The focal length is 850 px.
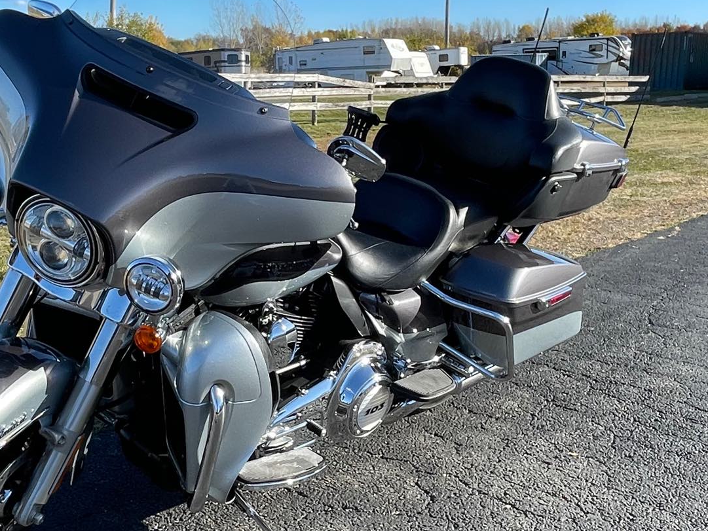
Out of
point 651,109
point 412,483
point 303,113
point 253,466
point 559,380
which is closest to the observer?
point 253,466

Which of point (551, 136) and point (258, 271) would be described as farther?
point (551, 136)

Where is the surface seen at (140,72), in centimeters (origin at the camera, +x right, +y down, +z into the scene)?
(-58, -53, 230)

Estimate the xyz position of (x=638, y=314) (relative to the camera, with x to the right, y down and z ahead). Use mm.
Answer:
(1799, 314, 5441)

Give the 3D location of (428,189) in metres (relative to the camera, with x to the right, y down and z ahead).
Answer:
(0.30, -0.31, 3.50)

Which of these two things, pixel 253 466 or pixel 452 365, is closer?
pixel 253 466

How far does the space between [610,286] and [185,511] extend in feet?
13.1

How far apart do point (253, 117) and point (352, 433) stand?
49.9 inches

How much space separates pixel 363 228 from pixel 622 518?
4.79ft

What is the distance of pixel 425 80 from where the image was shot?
25.5m

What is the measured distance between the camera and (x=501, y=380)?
3937mm

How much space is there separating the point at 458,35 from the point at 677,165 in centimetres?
6208

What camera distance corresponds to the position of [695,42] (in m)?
36.3

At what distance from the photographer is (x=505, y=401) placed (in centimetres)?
409

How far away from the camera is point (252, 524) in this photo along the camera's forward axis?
9.64 ft

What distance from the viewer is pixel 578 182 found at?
402cm

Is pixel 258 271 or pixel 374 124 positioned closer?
pixel 258 271

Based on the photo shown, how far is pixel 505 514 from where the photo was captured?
3.09 metres

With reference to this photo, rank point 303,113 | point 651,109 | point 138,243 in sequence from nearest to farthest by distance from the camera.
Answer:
point 138,243
point 303,113
point 651,109

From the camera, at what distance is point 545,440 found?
369 cm

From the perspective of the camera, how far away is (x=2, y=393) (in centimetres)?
213

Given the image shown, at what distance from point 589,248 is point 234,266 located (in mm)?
5392

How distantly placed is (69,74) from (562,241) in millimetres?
5985
